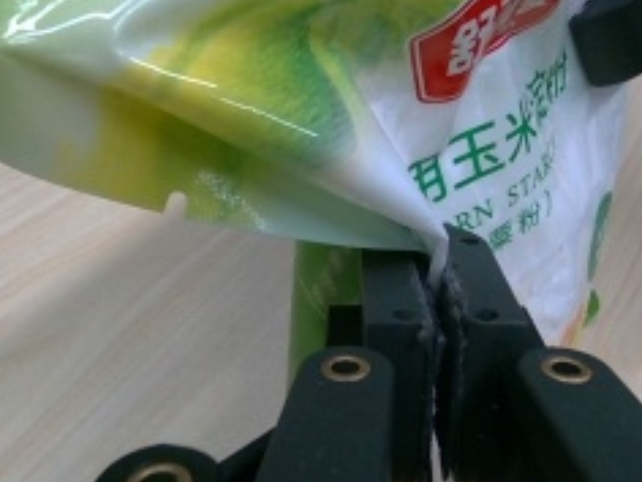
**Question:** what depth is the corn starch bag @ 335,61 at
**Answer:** 8.2 cm or so.

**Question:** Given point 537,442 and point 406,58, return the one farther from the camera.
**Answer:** Point 406,58 is farther.

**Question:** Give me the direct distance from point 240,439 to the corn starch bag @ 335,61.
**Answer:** My estimate is 13.8 cm.

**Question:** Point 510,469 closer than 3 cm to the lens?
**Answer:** nope

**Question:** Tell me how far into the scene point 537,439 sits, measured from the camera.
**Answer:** Close to 6.3 cm.

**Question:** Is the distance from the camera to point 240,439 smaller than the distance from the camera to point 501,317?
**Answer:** nope

